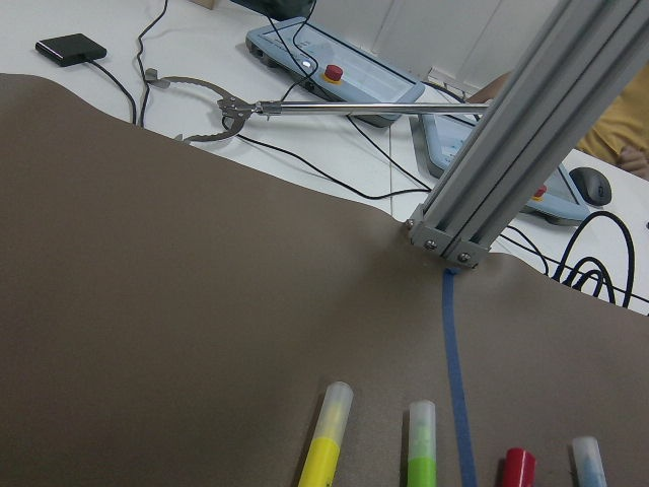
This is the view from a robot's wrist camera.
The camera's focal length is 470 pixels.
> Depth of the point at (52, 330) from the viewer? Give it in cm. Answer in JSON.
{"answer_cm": 24}
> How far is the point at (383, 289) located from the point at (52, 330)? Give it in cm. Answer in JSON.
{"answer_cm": 22}
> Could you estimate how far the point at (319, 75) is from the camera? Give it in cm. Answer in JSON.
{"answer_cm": 78}
